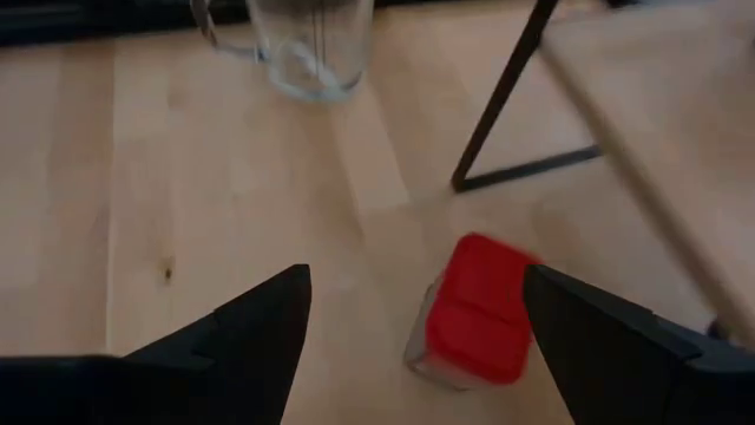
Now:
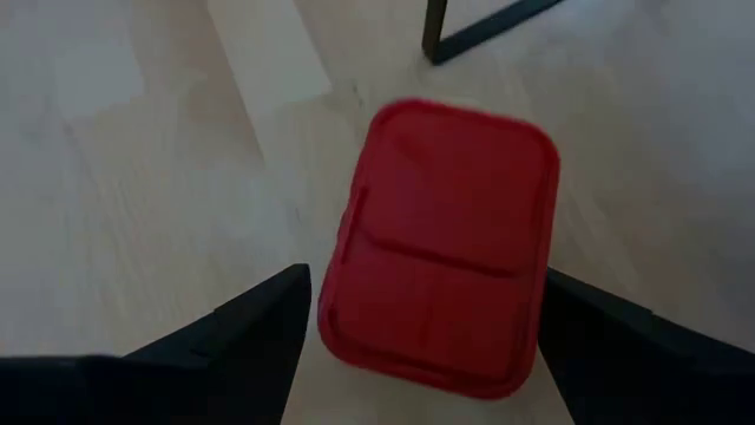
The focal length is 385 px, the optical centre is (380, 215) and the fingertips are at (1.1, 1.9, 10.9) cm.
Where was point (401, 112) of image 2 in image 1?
[475, 242]
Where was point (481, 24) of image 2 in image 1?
[500, 172]
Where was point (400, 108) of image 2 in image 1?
[474, 240]
